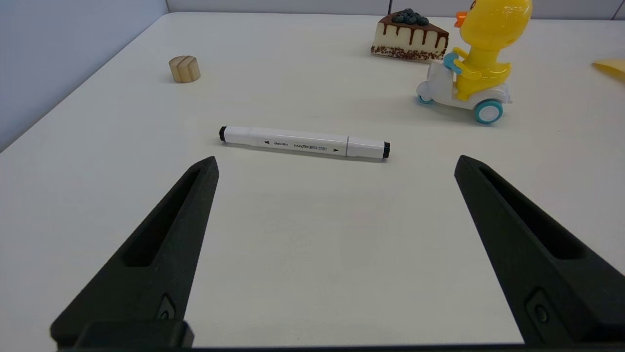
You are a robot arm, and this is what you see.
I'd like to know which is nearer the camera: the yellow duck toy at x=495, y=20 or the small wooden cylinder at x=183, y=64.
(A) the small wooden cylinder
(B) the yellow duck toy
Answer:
B
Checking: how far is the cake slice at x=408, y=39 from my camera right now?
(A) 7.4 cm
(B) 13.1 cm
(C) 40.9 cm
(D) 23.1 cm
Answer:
C
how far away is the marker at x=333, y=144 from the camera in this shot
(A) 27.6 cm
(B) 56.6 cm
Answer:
A
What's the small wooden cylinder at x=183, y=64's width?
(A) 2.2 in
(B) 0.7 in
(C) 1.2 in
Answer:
C
